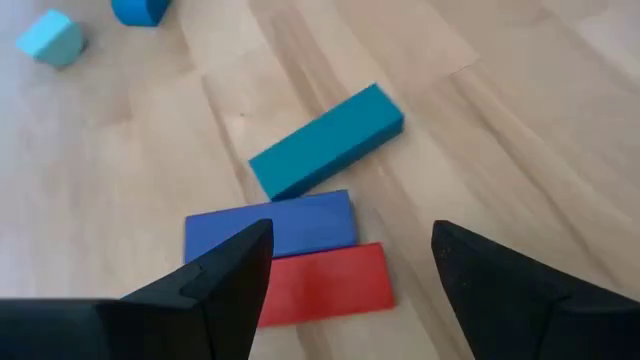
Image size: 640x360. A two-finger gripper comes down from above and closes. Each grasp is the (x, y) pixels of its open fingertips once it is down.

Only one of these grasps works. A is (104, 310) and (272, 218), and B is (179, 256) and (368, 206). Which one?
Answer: B

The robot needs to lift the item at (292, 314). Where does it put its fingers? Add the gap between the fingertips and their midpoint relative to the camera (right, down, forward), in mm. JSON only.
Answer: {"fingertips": [[232, 166], [385, 191]], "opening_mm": 76, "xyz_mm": [-9, -3, 153]}

